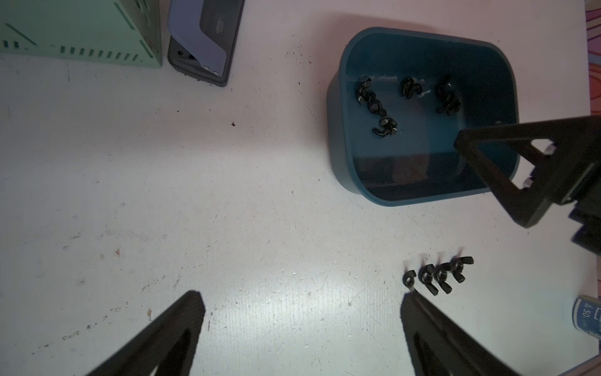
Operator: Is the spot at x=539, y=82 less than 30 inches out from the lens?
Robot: yes
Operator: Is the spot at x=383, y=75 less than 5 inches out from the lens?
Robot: no
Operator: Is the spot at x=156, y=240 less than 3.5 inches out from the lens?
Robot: no
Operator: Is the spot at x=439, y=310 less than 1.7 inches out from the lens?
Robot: no
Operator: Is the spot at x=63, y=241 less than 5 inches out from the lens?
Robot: no
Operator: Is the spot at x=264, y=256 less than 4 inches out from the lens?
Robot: no
